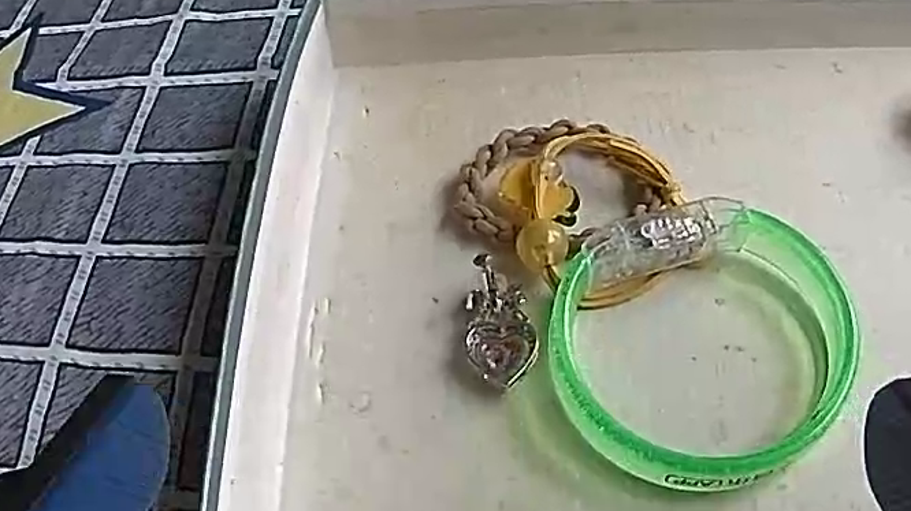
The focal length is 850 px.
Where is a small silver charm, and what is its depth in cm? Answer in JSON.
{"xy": [502, 338], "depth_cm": 20.8}
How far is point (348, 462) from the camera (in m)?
0.189
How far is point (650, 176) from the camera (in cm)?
23.7
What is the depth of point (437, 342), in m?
0.212
